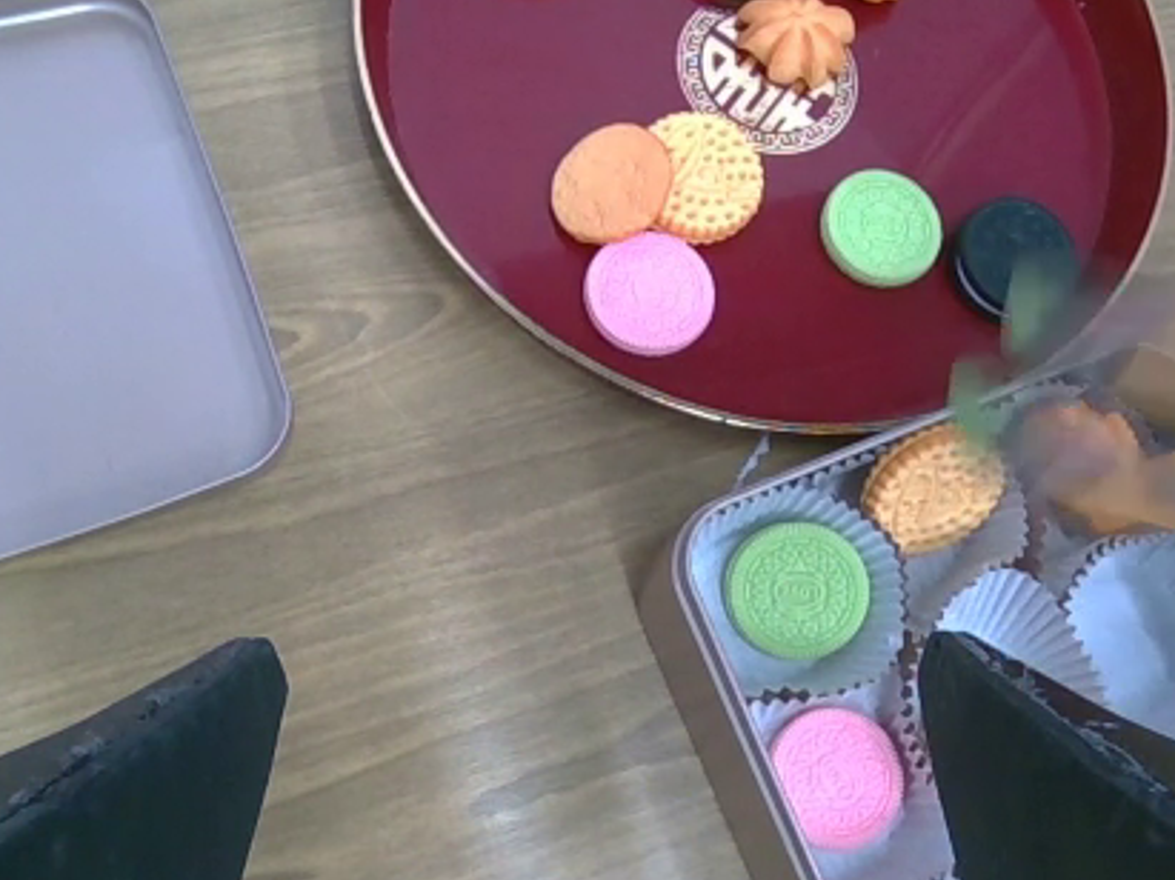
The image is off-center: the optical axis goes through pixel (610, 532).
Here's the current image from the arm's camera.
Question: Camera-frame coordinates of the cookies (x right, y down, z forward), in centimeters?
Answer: 1.3, -8.0, 37.4

